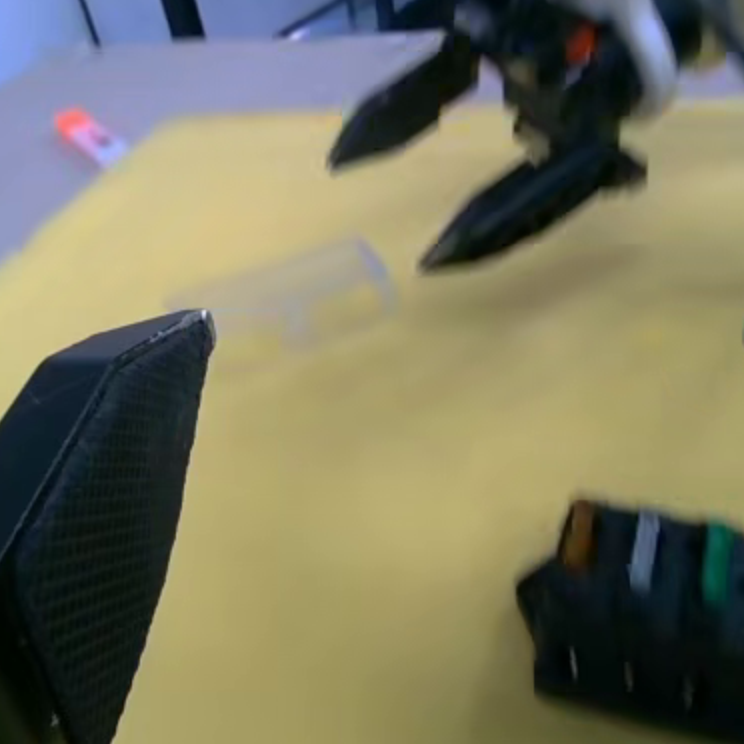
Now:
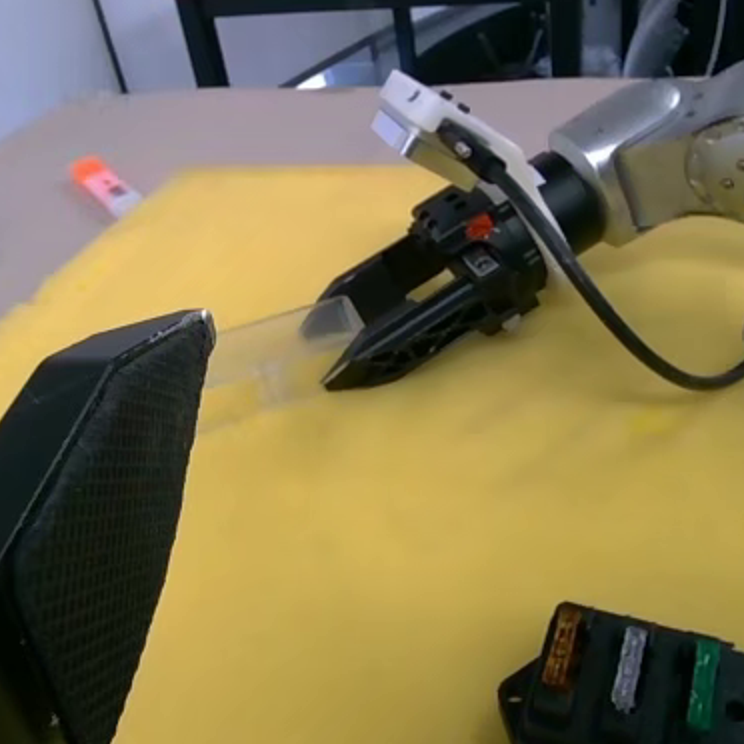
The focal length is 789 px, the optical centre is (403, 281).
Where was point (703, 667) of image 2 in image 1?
[715, 548]
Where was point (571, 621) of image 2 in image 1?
[586, 514]
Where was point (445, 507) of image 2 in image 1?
[453, 424]
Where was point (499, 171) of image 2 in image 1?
moved
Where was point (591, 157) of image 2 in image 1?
moved
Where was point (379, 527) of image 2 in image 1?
[389, 445]
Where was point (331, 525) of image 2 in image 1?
[341, 446]
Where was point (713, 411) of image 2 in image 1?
[711, 326]
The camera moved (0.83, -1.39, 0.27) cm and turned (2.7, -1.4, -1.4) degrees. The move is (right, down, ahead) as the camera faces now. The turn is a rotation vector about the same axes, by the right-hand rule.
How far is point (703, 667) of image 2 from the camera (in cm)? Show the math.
In image 1: (715, 548)
Lens distortion: small
Corrected for the turn = (715, 548) rotated by (-2.7, 1.4, 1.4) degrees = (736, 601)
Shift in y = 601 - 667 = -66 px
Pixels from centre = 601 - 281 = 320 px
Depth = (focal length * move down - pixels from centre * move ahead) / shift = (789 * (-1.39) - 320 * 0.27) / (-66) = (-1096.71 - 86.4) / (-66) = -1183.11 / (-66) = 17.9 cm
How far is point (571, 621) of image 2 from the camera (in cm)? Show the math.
In image 1: (586, 514)
Lens distortion: small
Corrected for the turn = (586, 514) rotated by (-2.7, 1.4, 1.4) degrees = (603, 561)
Shift in y = 561 - 621 = -60 px
Pixels from centre = 561 - 281 = 280 px
Depth = (focal length * move down - pixels from centre * move ahead) / shift = (789 * (-1.39) - 280 * 0.27) / (-60) = (-1096.71 - 75.6) / (-60) = -1172.31 / (-60) = 19.5 cm
